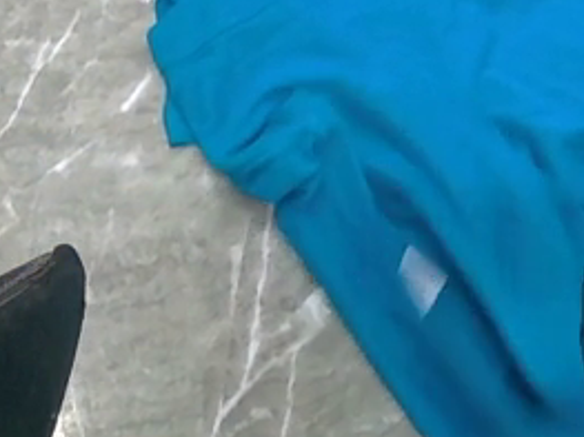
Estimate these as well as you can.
Can you tell how far the surface at (196,131) is from the camera? Tell me briefly.
From where the picture was taken, the surface at (196,131) is about 0.399m away.
Tell me the distance from the viewpoint to the surface at (218,118). Tell me briefly.
The surface at (218,118) appears at a camera distance of 0.402m.
Would you say the surface at (391,145) lies more than 0.8m from where the camera is? Answer yes or no.
no
